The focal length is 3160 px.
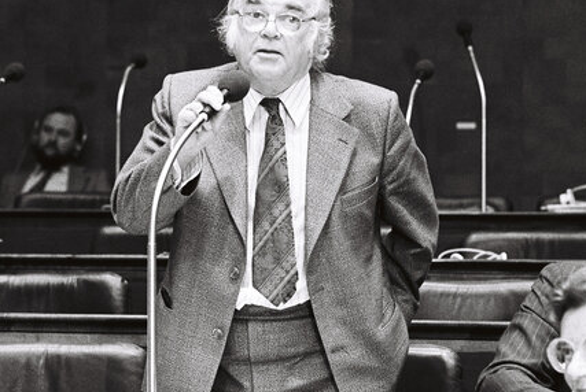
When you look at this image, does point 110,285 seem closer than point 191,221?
No

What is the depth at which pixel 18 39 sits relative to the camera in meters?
17.4

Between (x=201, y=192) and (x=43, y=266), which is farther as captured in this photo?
(x=43, y=266)

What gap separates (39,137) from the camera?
16.5 meters

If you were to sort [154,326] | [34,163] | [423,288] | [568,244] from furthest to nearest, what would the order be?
[34,163], [568,244], [423,288], [154,326]

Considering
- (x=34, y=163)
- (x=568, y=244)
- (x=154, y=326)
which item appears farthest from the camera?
(x=34, y=163)

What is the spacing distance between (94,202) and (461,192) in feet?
11.0

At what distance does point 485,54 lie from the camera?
16.9 m

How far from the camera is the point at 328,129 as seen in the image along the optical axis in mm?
6395

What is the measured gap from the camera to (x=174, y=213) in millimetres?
6276

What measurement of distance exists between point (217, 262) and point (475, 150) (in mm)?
10854

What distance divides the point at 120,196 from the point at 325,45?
0.66m

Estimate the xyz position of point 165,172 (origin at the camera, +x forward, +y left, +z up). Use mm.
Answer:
(5674, 230, 43)

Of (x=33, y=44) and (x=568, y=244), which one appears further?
(x=33, y=44)

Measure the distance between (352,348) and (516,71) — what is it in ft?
35.2

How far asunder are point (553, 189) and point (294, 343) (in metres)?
10.7

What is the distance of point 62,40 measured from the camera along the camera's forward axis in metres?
17.4

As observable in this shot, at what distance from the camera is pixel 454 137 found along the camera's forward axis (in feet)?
55.7

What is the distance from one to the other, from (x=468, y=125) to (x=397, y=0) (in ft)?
2.53

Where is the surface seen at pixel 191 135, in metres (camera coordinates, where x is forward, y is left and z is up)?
(5.73, 0.18, 0.11)

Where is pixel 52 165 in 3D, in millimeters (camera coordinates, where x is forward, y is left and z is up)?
(16289, 1240, 159)

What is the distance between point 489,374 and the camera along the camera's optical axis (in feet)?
19.0

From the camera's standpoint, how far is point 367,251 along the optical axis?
251 inches
